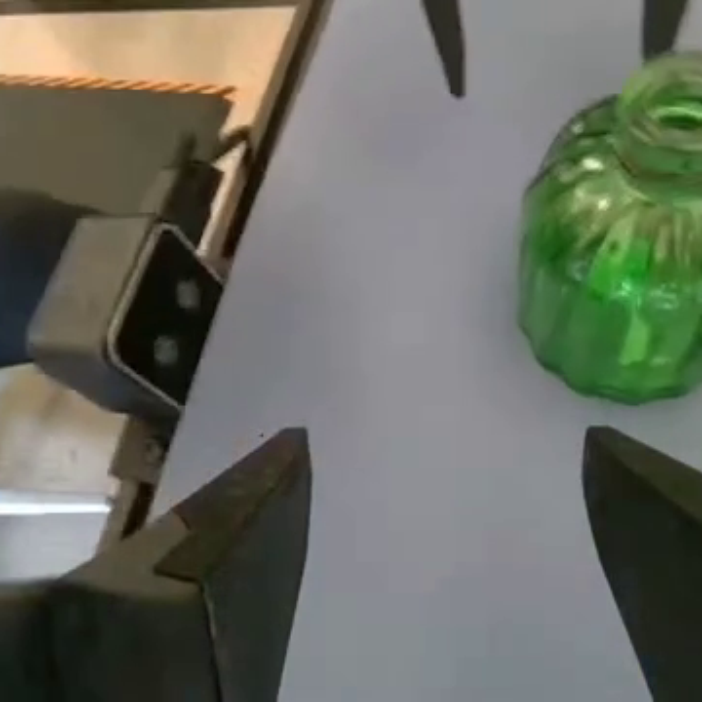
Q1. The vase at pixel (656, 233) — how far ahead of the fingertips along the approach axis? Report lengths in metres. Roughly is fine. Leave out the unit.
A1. 0.04

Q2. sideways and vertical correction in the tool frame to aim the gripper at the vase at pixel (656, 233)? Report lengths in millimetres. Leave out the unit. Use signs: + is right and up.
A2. 47, 32

